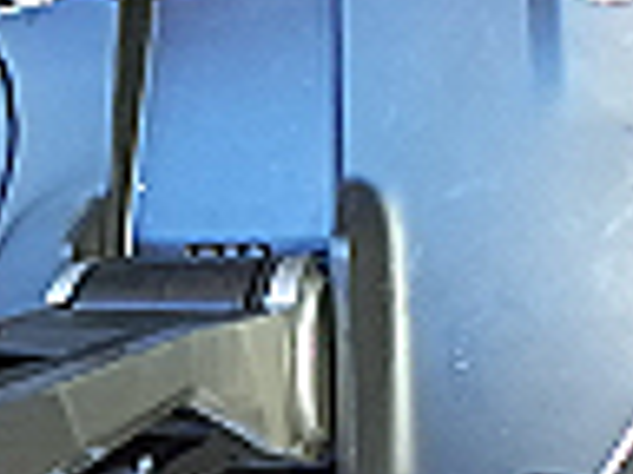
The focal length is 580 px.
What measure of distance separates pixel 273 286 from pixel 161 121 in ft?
0.746

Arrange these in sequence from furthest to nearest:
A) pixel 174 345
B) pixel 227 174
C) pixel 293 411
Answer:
pixel 227 174 > pixel 293 411 > pixel 174 345

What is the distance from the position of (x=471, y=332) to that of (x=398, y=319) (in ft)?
0.147

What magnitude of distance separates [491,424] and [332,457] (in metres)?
0.101

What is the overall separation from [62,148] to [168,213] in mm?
111

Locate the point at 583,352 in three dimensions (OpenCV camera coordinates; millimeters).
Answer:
(157, 68, 367)

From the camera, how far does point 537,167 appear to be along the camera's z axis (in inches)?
15.11

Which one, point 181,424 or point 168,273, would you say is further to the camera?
point 168,273

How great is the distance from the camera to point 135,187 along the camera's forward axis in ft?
1.563

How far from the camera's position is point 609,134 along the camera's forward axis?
37.6 centimetres

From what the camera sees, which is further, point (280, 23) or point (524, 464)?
point (280, 23)

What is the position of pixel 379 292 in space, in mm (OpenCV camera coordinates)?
(40, 37, 393)

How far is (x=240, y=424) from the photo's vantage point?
0.277m

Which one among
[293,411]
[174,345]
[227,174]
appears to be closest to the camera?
[174,345]

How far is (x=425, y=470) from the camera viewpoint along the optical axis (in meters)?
0.378

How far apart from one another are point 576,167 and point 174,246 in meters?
0.292

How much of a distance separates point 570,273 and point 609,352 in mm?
50

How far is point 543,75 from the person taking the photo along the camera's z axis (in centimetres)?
38.9

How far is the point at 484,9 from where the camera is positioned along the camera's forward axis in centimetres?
40.3

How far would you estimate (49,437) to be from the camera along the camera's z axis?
0.516ft

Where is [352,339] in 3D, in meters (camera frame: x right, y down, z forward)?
(0.022, 0.066, 0.380)

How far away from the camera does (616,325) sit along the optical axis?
0.365 metres

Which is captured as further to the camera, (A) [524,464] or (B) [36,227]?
(B) [36,227]
